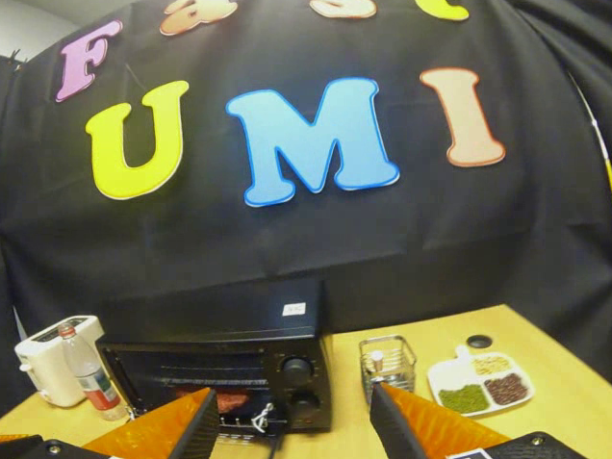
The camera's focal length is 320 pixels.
[request] How far is the point at <368, 35> to the meat seen at <234, 401>? Report lengths in centimeters. Digits only.
[reply] 90.0
[request] What depth would a depth sensor at the camera report for the meat seen at <234, 401>? Report lengths in centimeters. Digits only.
[reply] 33.8
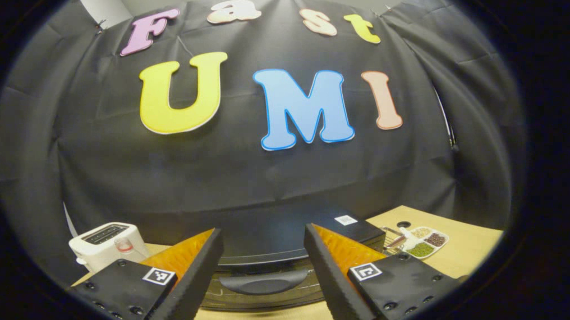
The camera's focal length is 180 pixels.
[request] How far is the point at <335, 256> to the oven seen at <284, 258>? Report lengths in centimeters. Digits only.
[reply] 15.5
[request] What depth would a depth sensor at the camera report for the oven seen at <284, 258>? Report lengths in centimeters. Digits only.
[reply] 22.1
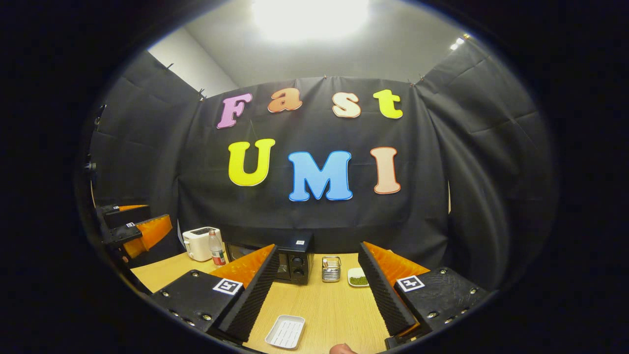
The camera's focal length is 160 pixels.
[request] How far is the white toaster seen at <199, 243> to the point at <182, 156>? Report lengths in centimeters. Digits only.
[reply] 89.5
[request] What depth would a depth sensor at the camera report for the little metal basket seen at <331, 269>? Report lengths in centimeters. Digits only.
[reply] 51.8
